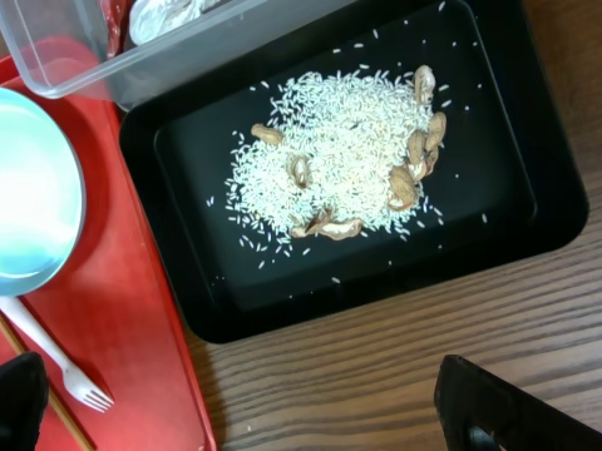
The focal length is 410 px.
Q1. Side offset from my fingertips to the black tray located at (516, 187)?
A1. right by 187 mm

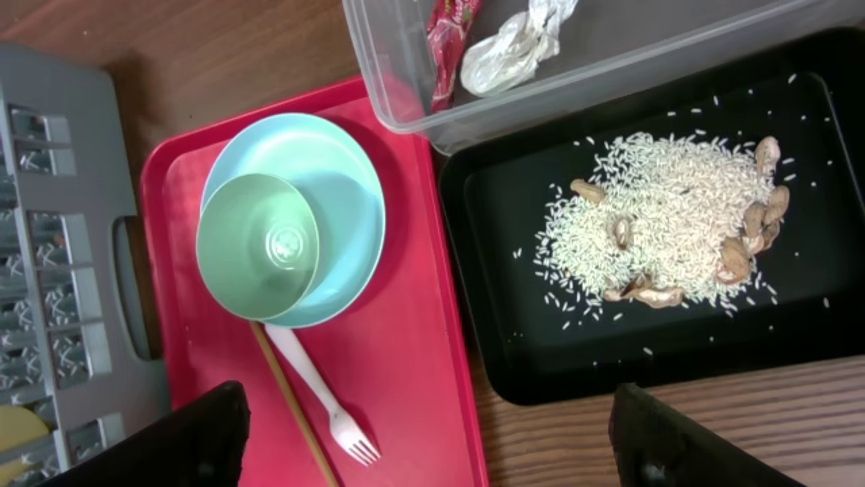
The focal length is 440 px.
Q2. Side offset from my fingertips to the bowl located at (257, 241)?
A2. left by 159 mm

